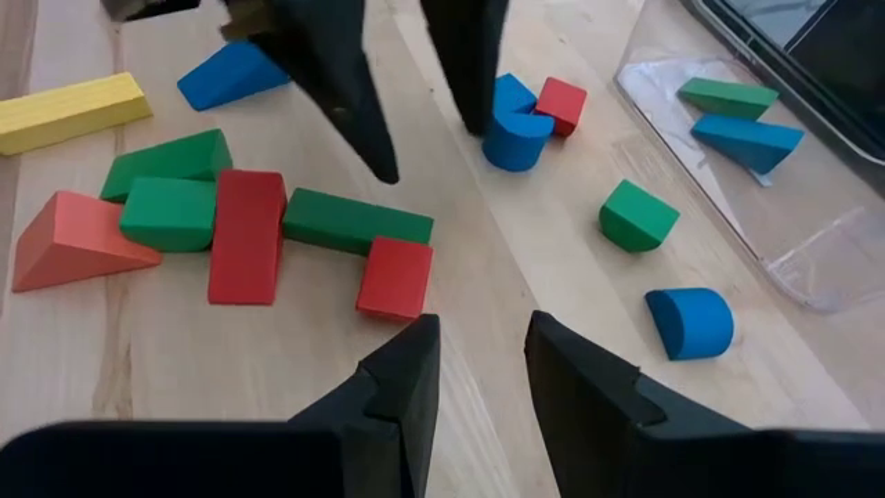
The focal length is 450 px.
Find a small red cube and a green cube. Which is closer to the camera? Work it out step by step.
Small red cube: at (560, 101), depth: about 29.6 cm
Green cube: at (638, 219), depth: about 25.2 cm
Compare the depths: 25.2 < 29.6
Closer: green cube
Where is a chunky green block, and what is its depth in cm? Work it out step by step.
Location: (188, 158)
Edges: (103, 185), (227, 150)
Apparent size = sqrt((227 - 103)^2 + (185 - 150)^2) = 129 px
True size: about 6.3 cm
Distance = focal length * true size / apparent size = 450 * 6.3 / 129 = 22.0 cm
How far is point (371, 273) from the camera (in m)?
0.210
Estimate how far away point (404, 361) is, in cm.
7.6
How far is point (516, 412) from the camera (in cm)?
20.4
